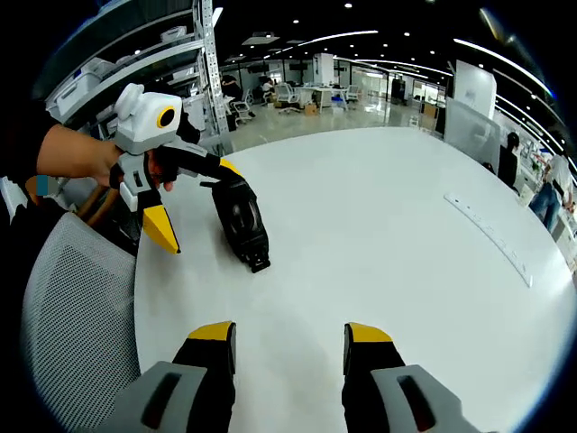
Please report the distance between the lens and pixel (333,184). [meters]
Roughly 0.330 meters
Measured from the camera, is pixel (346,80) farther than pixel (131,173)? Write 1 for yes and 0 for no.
1
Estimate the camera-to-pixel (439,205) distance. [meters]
Roughly 0.277 meters
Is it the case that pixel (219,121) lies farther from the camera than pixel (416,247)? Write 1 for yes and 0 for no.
1
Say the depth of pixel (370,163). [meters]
Roughly 0.385 meters
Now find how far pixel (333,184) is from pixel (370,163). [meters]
Roughly 0.135 meters
